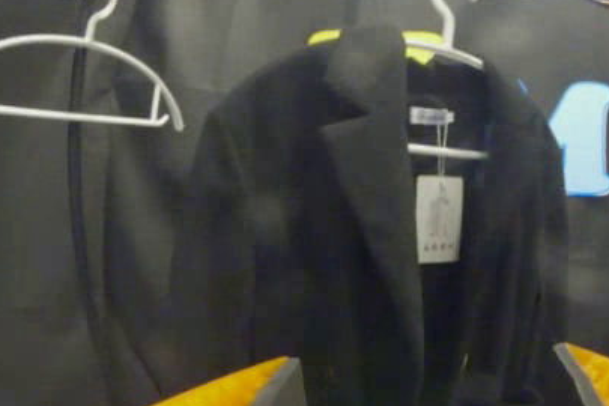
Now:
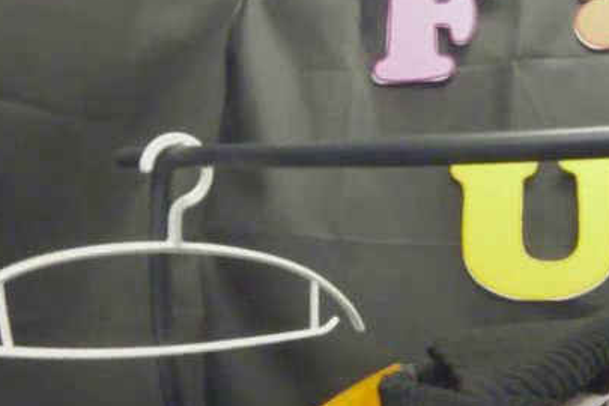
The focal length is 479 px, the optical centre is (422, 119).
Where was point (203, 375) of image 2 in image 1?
[103, 216]
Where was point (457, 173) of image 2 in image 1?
[312, 43]
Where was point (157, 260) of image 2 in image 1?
[91, 55]
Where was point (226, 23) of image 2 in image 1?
out of view
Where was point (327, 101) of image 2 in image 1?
out of view
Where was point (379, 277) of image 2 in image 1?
hidden
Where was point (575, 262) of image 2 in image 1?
hidden
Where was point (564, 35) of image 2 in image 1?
out of view
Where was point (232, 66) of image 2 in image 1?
out of view
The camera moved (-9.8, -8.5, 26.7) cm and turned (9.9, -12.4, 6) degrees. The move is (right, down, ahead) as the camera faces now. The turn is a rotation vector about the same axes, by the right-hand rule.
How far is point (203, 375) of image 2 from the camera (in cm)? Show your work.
In image 1: (103, 216)
Lens distortion: too large to triangulate
Depth by eye ~ 84.6 cm
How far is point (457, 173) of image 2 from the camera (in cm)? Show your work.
In image 1: (312, 43)
Lens distortion: too large to triangulate
Depth by eye ~ 88.2 cm
